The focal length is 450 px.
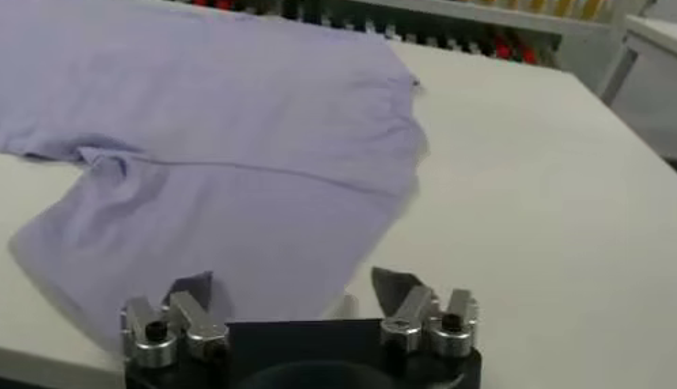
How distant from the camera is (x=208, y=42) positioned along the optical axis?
545 mm

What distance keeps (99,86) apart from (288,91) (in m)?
0.179

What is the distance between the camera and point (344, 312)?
0.241 metres

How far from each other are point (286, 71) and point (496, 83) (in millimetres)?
273

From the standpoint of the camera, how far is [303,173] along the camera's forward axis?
34.3cm

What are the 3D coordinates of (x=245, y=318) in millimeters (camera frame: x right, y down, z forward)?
(-48, 64, 225)

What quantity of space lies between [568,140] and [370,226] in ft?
0.946

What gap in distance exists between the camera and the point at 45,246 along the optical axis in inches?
9.35

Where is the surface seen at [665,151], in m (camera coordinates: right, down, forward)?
(1.605, -0.207, 2.339)

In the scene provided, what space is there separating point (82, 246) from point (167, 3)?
20.94 inches

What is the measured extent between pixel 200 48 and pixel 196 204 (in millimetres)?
301

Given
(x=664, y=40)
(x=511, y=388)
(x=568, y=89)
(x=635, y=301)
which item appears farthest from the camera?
(x=664, y=40)

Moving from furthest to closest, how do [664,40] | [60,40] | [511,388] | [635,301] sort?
[664,40], [60,40], [635,301], [511,388]

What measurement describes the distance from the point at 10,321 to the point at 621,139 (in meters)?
0.565

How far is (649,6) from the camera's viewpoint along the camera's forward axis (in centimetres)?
130.2

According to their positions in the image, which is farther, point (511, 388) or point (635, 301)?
point (635, 301)

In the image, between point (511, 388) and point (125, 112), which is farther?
point (125, 112)

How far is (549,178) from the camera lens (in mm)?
405

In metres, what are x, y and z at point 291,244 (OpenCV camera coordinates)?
(-0.029, 0.031, 0.275)

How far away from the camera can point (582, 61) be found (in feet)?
5.305

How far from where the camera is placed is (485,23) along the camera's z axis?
163.6 cm

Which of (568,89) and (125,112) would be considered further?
(568,89)

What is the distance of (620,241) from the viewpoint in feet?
1.132
